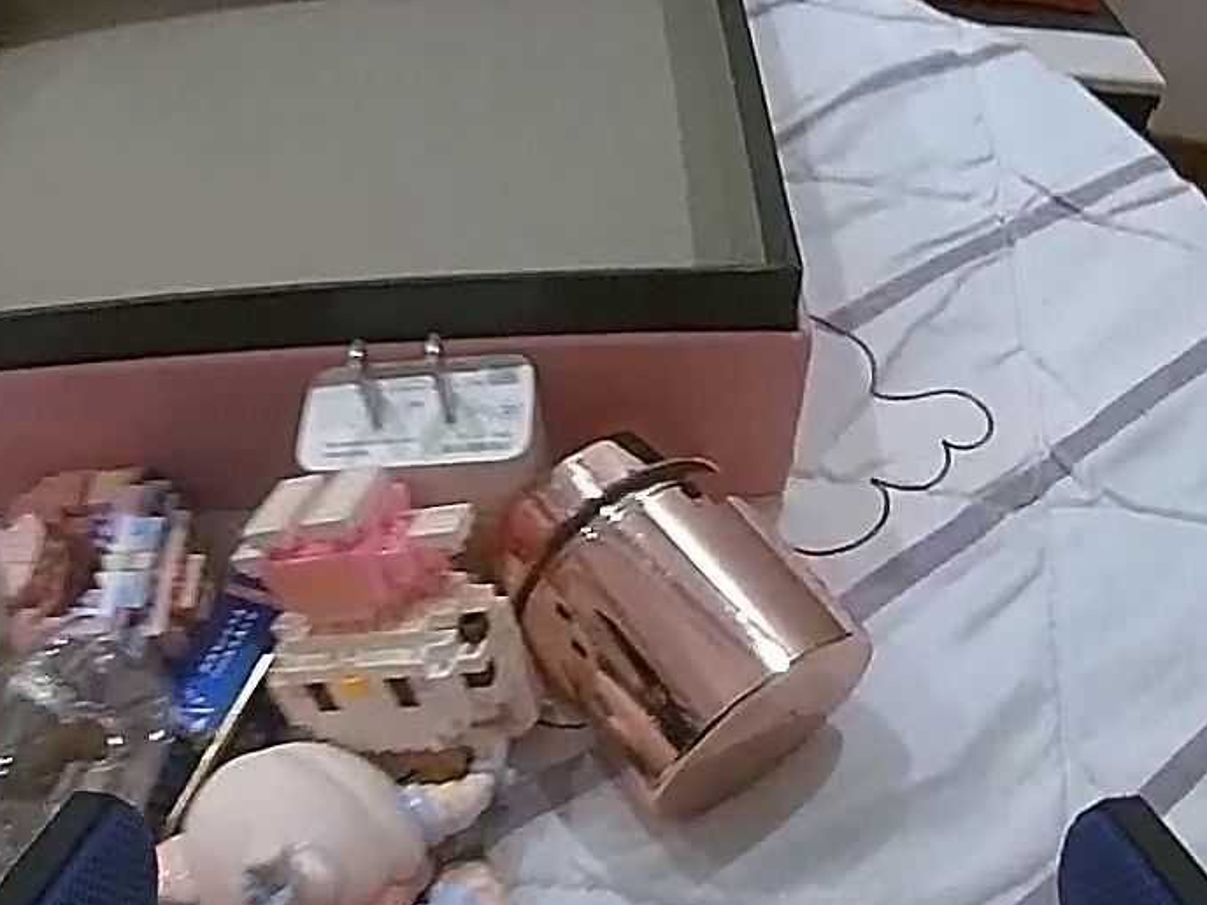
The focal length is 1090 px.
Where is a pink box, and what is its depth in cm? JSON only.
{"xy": [269, 402], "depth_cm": 19.3}
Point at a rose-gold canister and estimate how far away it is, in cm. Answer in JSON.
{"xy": [683, 641], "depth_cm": 16.2}
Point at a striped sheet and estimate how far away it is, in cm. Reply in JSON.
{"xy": [1062, 630], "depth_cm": 19.8}
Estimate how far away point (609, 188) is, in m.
0.27
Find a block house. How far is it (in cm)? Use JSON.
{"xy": [390, 642], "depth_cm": 16.8}
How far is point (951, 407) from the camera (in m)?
0.23
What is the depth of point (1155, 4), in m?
1.16
